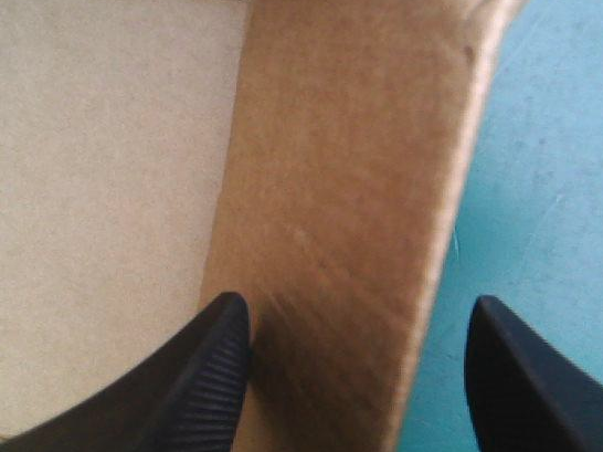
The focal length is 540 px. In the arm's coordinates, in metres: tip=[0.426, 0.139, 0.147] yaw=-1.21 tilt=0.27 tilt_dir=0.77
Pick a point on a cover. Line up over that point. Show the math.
Cover: at (342, 149)
Going straight down, the gripper lands at: (358, 333)
Offset right in the image ≈ -0.003 m
Offset up in the image ≈ 0.041 m
Image right, in the arm's axes = (cos(yaw), sin(yaw)) = (cos(-1.21), sin(-1.21)) = (0.353, -0.936)
Image up, in the arm's axes = (-sin(yaw), cos(yaw)) = (0.936, 0.353)
Move = offset right * image right + offset up * image up = -0.003 * (0.353, -0.936) + 0.041 * (0.936, 0.353) = (0.037, 0.017) m
Goal = tip + move = (0.426, 0.139) + (0.037, 0.017) = (0.463, 0.156) m
Length of the move = sqrt(0.037^2 + 0.017^2) = 0.041 m
Lined up before moving (within 0.02 m)? 0.041 >= 0.02, so no
